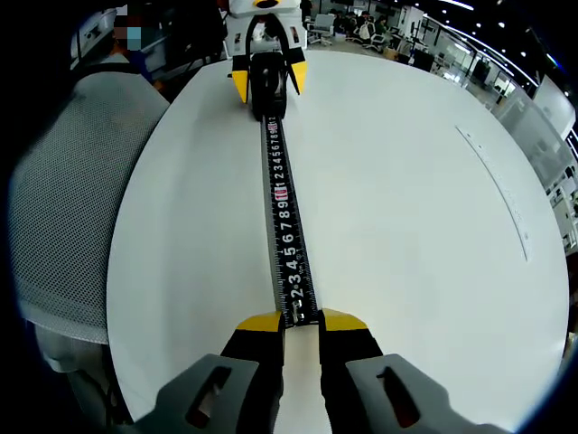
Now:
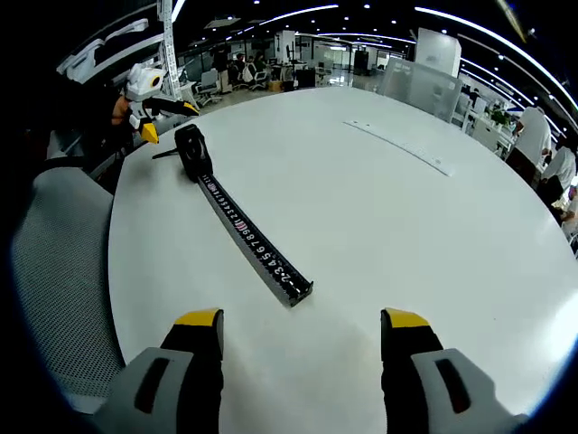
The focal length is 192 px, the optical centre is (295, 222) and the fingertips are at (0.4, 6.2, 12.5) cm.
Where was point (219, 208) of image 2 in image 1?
[267, 161]
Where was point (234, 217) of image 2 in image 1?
[278, 177]
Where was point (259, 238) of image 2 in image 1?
[293, 221]
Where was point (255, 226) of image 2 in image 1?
[296, 202]
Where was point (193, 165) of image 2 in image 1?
[263, 100]
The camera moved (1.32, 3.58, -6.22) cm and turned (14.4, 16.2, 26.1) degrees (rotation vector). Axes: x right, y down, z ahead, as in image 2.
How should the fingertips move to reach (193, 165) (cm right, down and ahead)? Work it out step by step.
Match in image 1: (263, 100)
Lens distortion: too large to triangulate
Depth by eye ≈ 26.6 cm
Right of the camera ≈ -16.3 cm
Down from the camera ≈ -9.2 cm
From the fingertips = (right, down, depth) − fingertips = (-16.3, -9.2, 26.6) − (0.4, 6.2, 12.5) = (-16.7, -15.4, 14.1) cm
Between the fingers? no
